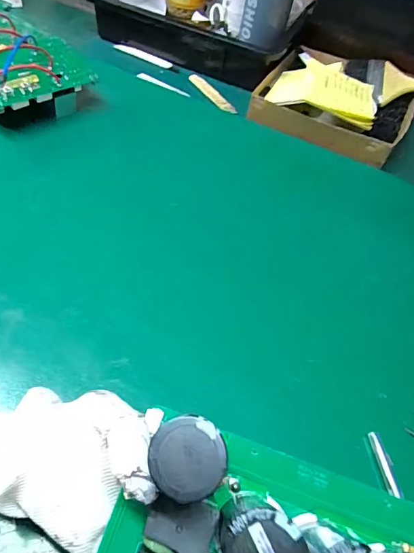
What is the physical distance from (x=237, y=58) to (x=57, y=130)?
330mm

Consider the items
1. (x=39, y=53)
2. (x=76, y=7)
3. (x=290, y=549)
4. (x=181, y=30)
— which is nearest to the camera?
(x=290, y=549)

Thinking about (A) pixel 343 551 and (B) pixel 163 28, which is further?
(B) pixel 163 28

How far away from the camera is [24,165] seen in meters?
0.57

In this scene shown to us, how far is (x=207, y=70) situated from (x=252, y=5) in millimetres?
131

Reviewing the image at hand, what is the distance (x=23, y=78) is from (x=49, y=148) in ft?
0.32

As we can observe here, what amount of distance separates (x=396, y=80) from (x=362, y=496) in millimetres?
670

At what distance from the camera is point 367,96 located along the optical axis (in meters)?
0.61

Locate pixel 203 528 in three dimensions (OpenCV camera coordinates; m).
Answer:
(-0.002, 0.118, 0.194)

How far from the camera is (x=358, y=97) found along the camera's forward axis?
600 mm

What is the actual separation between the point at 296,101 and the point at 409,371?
410 mm

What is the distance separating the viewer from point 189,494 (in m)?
0.17

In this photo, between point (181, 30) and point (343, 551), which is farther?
point (181, 30)

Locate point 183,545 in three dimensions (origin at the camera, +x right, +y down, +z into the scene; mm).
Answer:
(-11, 124, 191)

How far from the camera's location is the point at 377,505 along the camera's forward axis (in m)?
0.22

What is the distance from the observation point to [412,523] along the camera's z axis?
0.706ft

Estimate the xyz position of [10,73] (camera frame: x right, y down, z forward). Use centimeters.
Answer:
(-26.1, -26.9, 52.0)

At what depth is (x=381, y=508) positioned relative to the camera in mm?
218

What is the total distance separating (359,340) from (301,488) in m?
0.39

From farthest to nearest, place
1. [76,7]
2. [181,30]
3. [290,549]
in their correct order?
[76,7] → [181,30] → [290,549]

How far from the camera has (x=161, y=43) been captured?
29.17 inches

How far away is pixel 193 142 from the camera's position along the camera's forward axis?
62.5 centimetres
